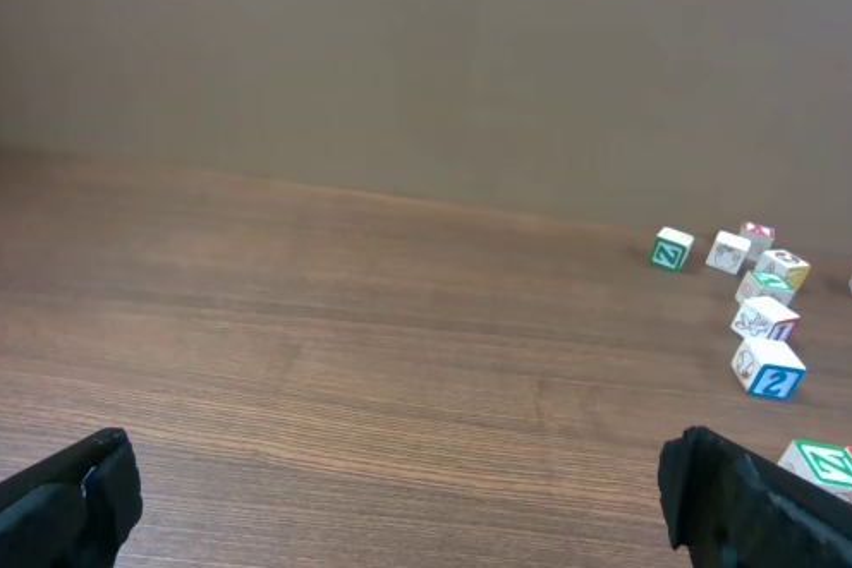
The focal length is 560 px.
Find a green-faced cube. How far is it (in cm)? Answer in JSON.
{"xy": [763, 284], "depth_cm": 48.1}
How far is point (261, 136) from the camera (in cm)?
60.3
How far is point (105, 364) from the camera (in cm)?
34.6
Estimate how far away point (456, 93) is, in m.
0.57
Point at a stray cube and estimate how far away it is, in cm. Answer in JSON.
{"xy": [768, 368], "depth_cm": 38.4}
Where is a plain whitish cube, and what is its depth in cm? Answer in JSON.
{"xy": [729, 249], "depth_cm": 54.8}
